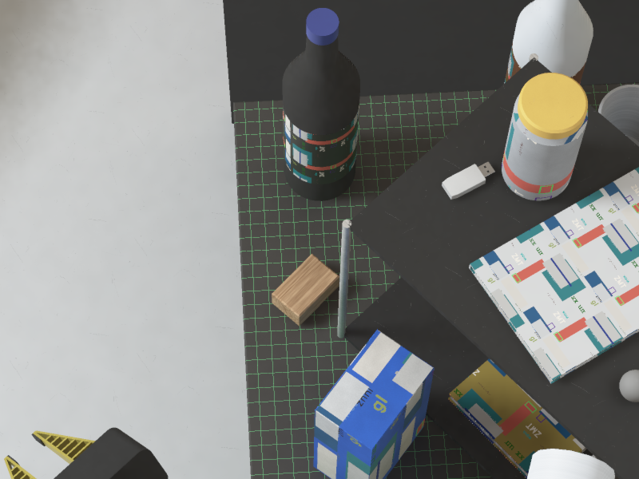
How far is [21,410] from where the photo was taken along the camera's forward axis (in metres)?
2.537

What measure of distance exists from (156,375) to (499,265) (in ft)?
3.301

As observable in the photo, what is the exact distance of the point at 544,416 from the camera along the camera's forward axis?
1.855m

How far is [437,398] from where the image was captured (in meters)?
1.877

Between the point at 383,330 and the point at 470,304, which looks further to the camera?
the point at 383,330

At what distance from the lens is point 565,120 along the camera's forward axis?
156.2 cm

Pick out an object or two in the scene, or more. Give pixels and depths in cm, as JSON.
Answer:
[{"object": "box", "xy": [372, 412], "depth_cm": 169.9}, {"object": "plug", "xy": [467, 180], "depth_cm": 167.7}]

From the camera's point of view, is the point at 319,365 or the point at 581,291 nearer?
the point at 581,291

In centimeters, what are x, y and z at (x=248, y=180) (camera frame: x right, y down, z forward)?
(-7.5, -6.2, 198.3)

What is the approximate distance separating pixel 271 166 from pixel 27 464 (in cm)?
72.4

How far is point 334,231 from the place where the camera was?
77.16 inches

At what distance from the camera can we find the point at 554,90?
1574 millimetres

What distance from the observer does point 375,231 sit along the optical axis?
1664 millimetres

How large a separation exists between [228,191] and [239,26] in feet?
0.965

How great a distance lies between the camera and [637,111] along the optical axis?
1966 millimetres

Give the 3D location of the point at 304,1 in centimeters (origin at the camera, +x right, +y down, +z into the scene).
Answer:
(-1.9, -30.8, 242.7)

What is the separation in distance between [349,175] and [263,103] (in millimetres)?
140

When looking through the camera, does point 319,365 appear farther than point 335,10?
No
